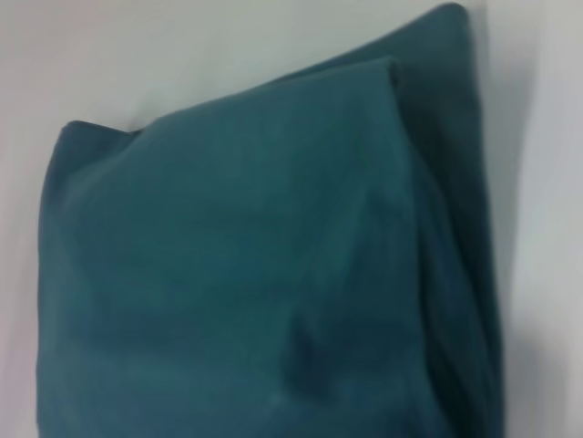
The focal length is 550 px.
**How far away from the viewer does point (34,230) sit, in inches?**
The camera is 17.4 in from point (34,230).

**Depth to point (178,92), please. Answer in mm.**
It's about 378 mm away.

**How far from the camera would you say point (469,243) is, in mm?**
Looks like 232 mm.

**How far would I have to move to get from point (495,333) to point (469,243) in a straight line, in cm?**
Roughly 3.8 cm.

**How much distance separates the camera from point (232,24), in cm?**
Estimated at 36.3 cm.

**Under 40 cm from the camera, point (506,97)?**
yes

